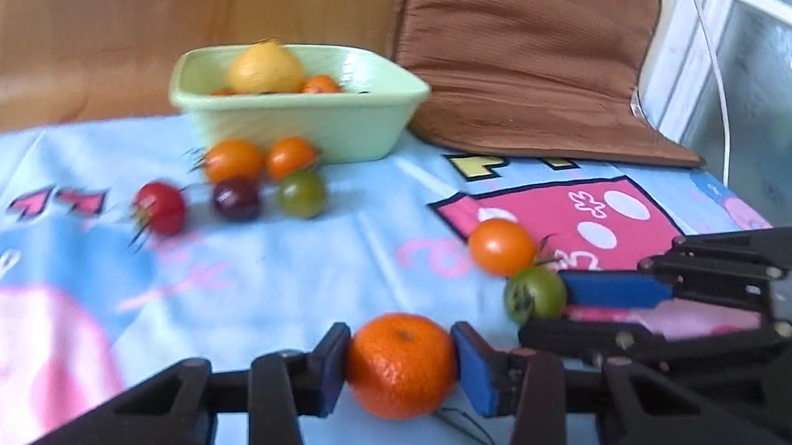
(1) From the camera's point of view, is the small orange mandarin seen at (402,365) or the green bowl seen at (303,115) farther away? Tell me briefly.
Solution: The green bowl, by depth.
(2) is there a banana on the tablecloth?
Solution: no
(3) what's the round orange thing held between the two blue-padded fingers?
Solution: a mandarin
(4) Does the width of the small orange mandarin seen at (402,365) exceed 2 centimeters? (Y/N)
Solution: Y
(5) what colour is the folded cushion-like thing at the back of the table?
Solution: brown
